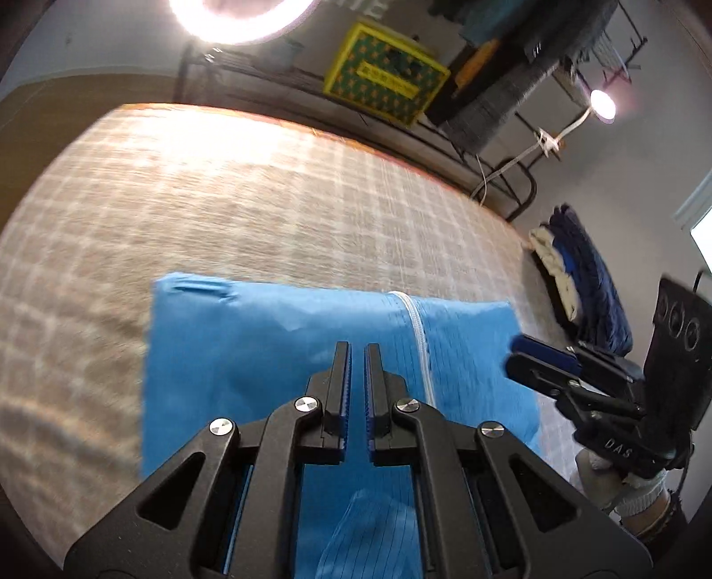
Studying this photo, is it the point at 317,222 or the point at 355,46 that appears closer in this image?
the point at 317,222

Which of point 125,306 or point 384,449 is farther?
point 125,306

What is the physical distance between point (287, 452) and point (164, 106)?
0.485 m

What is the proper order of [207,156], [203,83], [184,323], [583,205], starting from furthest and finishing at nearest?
1. [583,205]
2. [203,83]
3. [207,156]
4. [184,323]

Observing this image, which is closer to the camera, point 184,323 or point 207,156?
point 184,323

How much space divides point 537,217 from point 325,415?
1.745 metres

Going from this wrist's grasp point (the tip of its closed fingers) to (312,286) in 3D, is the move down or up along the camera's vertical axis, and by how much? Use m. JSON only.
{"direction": "up", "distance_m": 0.031}

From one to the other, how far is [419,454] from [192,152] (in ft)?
1.127

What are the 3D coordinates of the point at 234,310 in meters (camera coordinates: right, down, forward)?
(-0.070, 0.017, 0.144)

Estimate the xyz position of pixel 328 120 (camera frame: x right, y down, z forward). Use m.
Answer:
(-0.130, -0.726, 1.086)

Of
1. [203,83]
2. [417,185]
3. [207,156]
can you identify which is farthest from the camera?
[203,83]

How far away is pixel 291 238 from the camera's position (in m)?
0.246

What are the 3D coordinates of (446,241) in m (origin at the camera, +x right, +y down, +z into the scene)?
(0.124, -0.055, 0.363)

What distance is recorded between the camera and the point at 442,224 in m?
0.385

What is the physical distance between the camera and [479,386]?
20.3cm

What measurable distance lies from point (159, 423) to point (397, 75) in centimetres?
95.8

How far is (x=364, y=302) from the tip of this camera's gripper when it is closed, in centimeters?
5.9

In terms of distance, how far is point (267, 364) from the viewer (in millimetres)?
138

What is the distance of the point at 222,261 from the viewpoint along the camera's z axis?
0.202 m

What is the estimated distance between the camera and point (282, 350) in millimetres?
143

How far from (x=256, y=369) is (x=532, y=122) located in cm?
165.2

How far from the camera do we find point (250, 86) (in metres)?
0.912

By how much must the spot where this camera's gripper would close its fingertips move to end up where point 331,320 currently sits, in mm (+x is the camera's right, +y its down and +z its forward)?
(-15, -11, 33)

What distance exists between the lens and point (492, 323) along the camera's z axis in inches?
9.90

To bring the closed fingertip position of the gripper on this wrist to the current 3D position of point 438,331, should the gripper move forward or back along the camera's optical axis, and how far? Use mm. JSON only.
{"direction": "forward", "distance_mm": 73}

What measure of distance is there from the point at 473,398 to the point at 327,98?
0.913 m

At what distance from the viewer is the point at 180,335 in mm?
126
